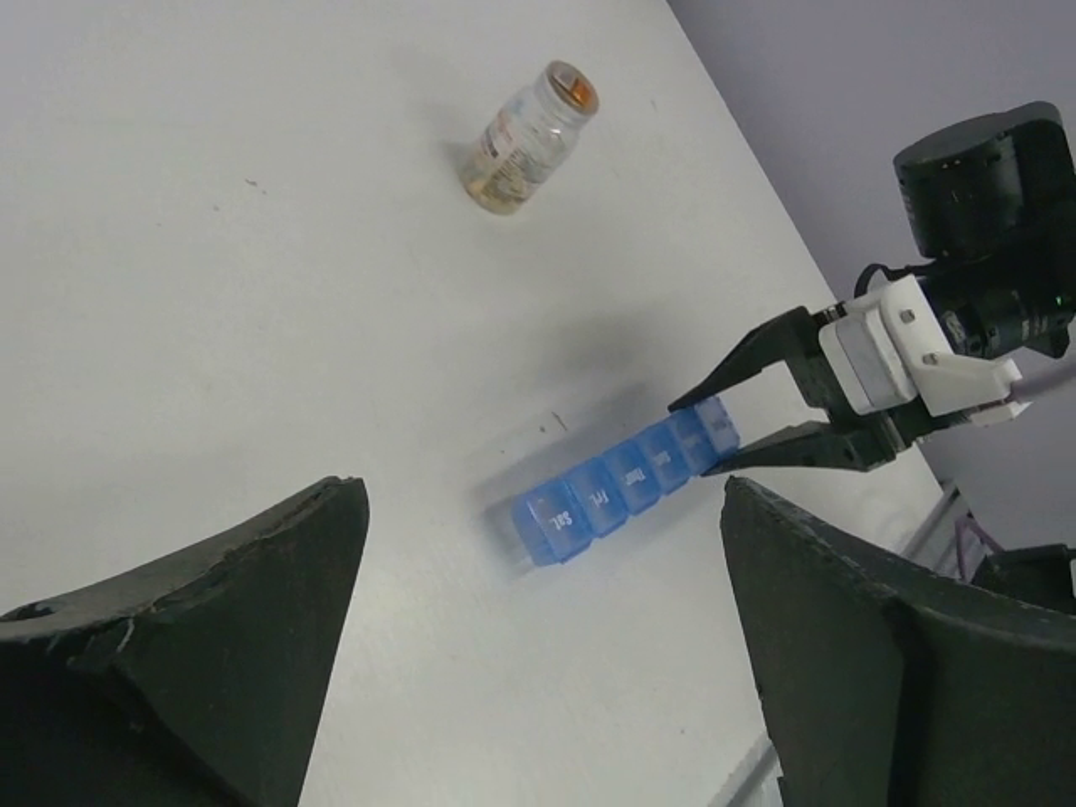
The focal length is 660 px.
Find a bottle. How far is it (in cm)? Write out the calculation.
Pixel: (532, 135)
Edges: (473, 197), (586, 78)
Span in the image = √((586 - 473)² + (197 - 78)²) = 164 px
True span ≈ 10.3 cm
Distance from the camera = focal length · true span / span in the image = 660 · 10.3 / 164 = 41.5 cm
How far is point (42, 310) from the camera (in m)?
0.26
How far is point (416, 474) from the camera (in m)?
0.34
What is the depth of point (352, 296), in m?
0.35
